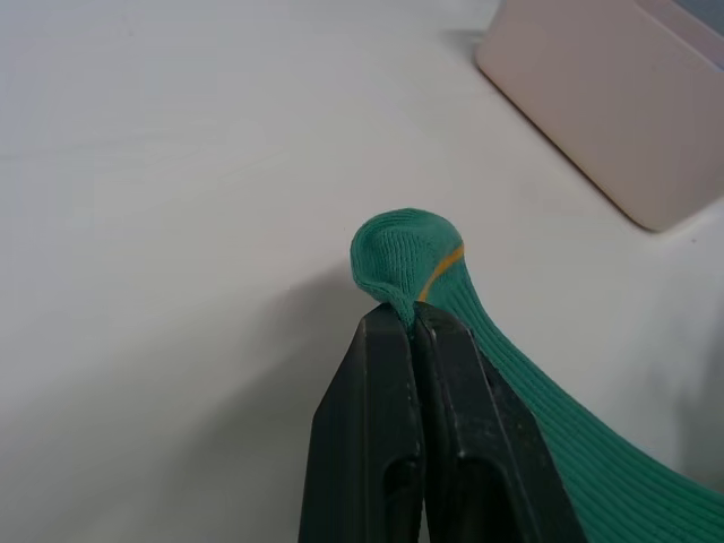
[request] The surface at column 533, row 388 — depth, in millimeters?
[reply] Around 120 millimeters.
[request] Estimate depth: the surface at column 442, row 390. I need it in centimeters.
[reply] Looks like 6.3 centimeters.
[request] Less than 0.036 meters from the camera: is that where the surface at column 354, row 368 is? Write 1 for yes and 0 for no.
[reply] 0
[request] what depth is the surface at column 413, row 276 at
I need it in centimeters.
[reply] It's about 10.3 centimeters away.
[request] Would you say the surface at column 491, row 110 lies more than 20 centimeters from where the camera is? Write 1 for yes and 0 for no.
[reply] 1
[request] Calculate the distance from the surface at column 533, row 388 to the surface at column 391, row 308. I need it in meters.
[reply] About 0.060 meters apart.
